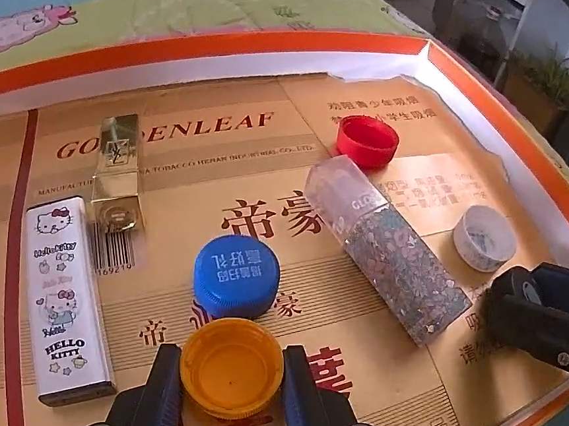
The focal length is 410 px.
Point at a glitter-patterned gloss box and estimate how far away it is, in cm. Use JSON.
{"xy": [388, 248], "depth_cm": 13.7}
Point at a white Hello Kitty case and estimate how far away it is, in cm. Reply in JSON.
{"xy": [68, 301], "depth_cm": 12.6}
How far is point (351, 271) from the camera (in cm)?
15.4
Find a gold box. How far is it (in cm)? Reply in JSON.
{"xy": [117, 176], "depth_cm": 15.0}
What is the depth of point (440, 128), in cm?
21.3
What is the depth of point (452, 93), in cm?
22.4
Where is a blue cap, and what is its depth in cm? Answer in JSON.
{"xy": [236, 276], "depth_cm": 13.4}
